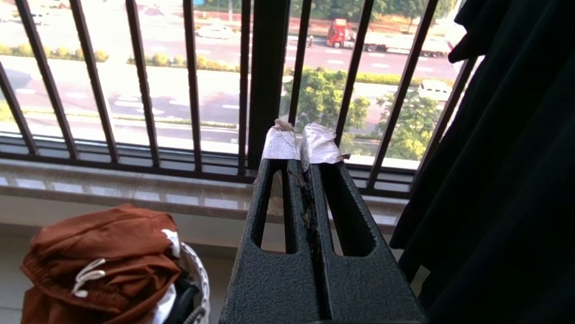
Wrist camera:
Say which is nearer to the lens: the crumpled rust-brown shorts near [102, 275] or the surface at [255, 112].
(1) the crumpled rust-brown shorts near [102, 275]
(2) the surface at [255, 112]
1
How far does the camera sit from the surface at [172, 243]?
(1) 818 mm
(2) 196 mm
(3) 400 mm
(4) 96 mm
1
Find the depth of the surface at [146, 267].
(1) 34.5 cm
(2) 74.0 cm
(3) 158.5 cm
2
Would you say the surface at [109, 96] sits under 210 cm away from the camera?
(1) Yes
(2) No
1
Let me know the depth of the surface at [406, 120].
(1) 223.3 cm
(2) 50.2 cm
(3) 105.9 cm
3
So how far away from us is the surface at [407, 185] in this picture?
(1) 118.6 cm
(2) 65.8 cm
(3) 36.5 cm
1
